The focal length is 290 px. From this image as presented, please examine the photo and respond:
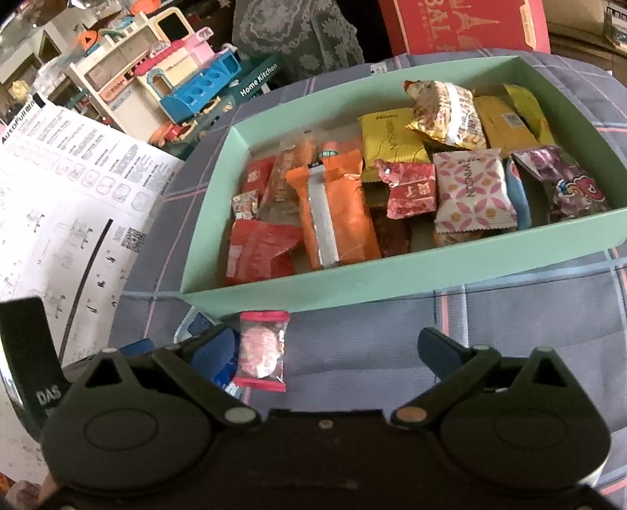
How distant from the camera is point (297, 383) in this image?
0.21 meters

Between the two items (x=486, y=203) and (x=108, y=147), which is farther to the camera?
(x=108, y=147)

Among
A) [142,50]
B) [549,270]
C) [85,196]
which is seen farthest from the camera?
[142,50]

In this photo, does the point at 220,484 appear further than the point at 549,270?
No

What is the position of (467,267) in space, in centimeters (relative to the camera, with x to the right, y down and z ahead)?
(9.3, 0.6, 17.4)

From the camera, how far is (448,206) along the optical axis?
198 mm

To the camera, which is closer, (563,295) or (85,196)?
(563,295)

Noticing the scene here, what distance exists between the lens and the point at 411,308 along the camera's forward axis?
0.20m

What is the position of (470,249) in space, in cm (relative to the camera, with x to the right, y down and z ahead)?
(8.5, -0.5, 15.5)

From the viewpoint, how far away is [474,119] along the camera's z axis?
224mm

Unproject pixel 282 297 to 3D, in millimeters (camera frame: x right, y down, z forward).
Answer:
(-31, 28, 208)

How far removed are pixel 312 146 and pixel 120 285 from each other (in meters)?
0.39

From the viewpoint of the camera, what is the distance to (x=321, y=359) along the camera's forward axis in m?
0.21

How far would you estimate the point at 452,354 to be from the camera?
9.0 centimetres

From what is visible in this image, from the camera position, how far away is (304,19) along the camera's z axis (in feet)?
2.26

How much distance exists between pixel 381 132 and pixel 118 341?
41.0 centimetres

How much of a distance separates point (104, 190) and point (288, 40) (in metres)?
0.77

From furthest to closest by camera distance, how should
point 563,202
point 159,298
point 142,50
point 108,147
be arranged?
1. point 142,50
2. point 108,147
3. point 159,298
4. point 563,202

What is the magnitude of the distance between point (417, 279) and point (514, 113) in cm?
22.1

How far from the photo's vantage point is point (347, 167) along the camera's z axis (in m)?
0.23

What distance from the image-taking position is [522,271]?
18.2 centimetres

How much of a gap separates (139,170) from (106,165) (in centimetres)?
8.0

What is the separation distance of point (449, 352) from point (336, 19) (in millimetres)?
932
